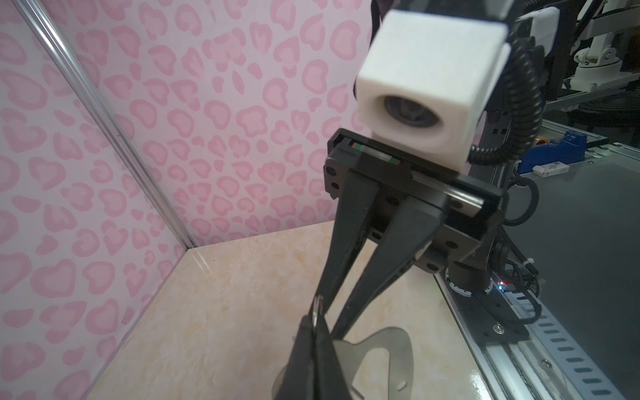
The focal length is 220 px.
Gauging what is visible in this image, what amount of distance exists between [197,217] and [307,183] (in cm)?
39.9

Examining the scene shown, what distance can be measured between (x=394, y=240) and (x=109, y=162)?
77.4 cm

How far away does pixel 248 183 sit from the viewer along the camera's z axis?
2.321ft

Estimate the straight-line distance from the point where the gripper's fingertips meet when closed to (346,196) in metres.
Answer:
0.07

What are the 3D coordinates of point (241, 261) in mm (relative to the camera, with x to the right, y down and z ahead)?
(-200, 165, 641)

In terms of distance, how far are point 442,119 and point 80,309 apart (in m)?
0.73

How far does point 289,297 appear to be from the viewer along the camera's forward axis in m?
0.50

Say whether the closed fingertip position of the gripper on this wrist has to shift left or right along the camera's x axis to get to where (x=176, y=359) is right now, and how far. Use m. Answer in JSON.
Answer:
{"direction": "left", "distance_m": 0.269}

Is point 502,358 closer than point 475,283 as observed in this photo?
Yes

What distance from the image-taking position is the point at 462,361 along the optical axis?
32.7 cm

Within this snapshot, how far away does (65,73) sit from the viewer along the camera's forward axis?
1.753ft

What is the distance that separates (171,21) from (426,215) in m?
0.68

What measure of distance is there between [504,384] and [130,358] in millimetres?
677

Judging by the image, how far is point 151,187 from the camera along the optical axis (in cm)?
68.7

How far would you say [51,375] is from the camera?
0.42 meters

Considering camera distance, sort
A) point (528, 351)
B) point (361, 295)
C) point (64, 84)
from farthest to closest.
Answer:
point (64, 84)
point (528, 351)
point (361, 295)

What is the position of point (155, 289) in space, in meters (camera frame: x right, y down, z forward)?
(-0.460, 0.246, 0.662)

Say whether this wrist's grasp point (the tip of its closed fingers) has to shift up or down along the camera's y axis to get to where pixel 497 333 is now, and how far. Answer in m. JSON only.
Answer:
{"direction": "down", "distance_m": 0.137}

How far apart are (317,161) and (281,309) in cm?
38.5

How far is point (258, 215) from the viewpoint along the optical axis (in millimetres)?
763

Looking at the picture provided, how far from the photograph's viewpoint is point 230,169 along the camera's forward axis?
0.68 metres

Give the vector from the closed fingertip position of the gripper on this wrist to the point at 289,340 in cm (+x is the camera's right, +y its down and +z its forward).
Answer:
(-3.9, 19.5, 32.4)

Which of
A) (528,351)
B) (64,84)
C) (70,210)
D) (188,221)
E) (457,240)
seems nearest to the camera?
(457,240)

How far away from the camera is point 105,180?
0.59 m

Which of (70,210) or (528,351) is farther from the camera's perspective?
(70,210)

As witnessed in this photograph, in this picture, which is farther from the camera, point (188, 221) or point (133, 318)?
point (188, 221)

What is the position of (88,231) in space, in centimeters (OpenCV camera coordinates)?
(-52.6, 7.0, 52.9)
